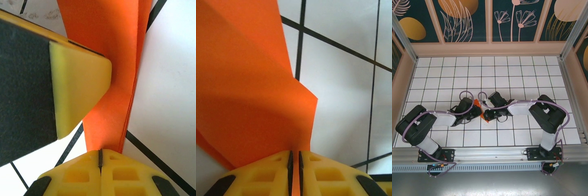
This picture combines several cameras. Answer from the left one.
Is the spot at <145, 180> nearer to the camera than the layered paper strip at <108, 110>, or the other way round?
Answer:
the spot at <145, 180>
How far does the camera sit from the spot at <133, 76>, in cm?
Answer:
8.3cm
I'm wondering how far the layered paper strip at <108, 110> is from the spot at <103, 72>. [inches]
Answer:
1.1in
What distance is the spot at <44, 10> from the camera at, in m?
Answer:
0.116m
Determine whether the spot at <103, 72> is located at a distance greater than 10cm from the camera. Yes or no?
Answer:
no
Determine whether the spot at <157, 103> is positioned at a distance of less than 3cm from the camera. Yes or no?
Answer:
no
